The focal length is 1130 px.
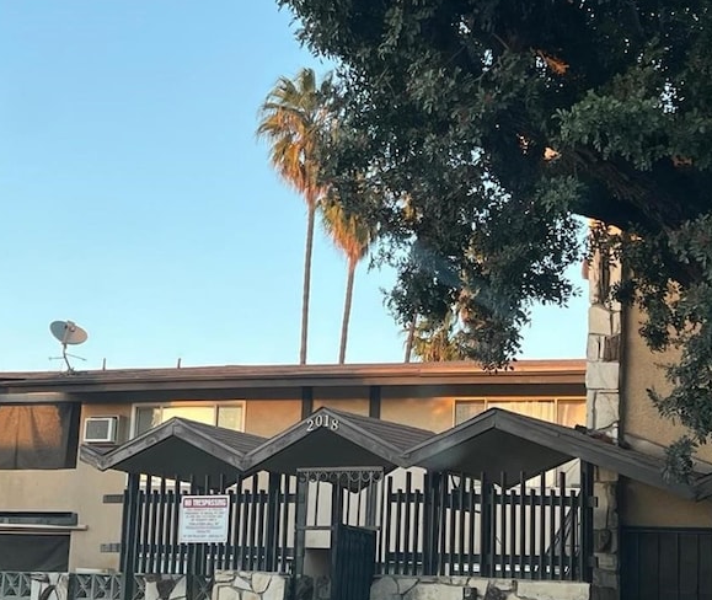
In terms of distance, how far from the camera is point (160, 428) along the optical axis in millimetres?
13265

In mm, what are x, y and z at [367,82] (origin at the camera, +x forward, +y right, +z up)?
(10056, 98, 1928)

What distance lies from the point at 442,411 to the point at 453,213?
7.81 metres

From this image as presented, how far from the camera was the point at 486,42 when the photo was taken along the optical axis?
9473 millimetres

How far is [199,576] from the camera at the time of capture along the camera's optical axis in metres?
13.3

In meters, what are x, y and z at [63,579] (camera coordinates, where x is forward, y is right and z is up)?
(14.18, -3.67, -3.51)

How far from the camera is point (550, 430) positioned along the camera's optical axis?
39.1ft

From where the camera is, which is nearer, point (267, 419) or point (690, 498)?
point (690, 498)

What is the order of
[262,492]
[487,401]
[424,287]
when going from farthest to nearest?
[487,401], [262,492], [424,287]

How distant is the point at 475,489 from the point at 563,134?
18.6ft

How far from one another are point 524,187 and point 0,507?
43.7 feet

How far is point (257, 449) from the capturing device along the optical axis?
41.8ft

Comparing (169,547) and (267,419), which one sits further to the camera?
(267,419)

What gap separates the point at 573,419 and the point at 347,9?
29.7 ft

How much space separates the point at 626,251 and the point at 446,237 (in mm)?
1816

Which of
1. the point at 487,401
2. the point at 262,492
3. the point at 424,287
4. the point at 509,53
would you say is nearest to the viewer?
the point at 509,53

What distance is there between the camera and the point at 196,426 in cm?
1329

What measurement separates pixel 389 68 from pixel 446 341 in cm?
2537

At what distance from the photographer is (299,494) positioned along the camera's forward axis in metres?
12.6

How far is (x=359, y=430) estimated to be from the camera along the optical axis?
1229 centimetres

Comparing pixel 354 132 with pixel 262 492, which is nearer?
pixel 354 132

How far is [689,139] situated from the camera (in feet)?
27.6

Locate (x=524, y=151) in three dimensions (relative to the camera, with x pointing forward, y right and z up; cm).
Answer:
(996, 148, 131)
